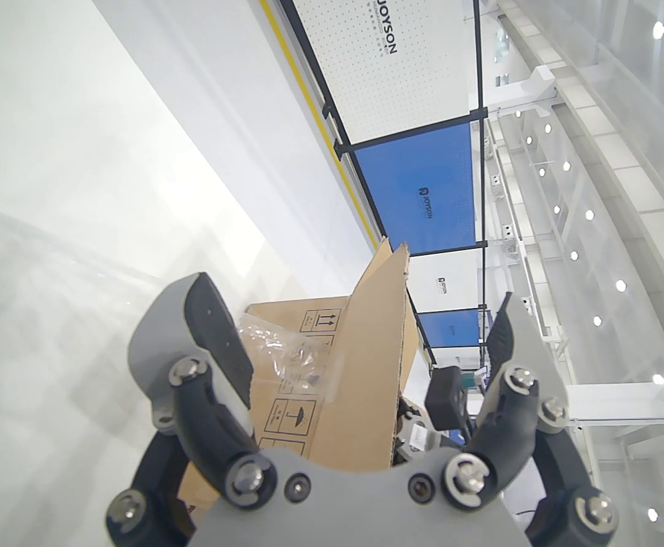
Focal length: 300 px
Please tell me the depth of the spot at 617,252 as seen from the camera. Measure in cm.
Approx. 646.2 centimetres
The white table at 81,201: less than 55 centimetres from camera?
Yes
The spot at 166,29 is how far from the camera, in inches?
Approx. 41.9 inches
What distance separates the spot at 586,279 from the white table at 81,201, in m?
Approx. 10.050 metres
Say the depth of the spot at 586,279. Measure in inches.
Approx. 286.7 inches
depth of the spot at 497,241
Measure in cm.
Approx. 782.5 centimetres
